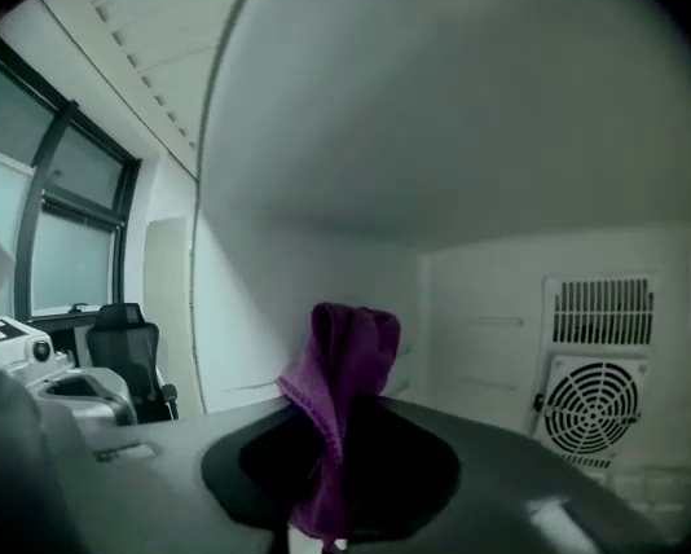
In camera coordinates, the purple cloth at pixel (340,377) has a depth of 9 cm.
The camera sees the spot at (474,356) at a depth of 16 cm.
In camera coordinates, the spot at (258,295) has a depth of 11 cm.
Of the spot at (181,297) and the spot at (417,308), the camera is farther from the spot at (181,297).
